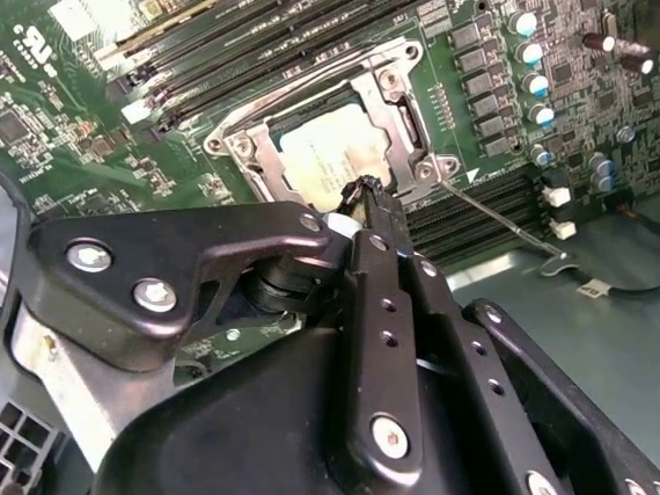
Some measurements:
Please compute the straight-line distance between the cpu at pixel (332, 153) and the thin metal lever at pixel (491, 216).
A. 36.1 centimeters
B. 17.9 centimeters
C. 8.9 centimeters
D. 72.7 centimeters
C
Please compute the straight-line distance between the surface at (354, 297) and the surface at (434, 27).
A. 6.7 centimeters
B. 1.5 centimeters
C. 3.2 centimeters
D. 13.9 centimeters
D
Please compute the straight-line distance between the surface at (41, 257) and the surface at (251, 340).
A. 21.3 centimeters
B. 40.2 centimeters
A
